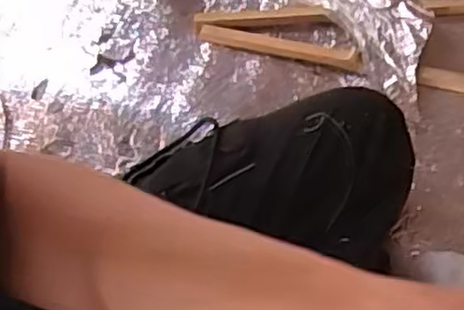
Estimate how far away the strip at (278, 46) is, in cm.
82.3
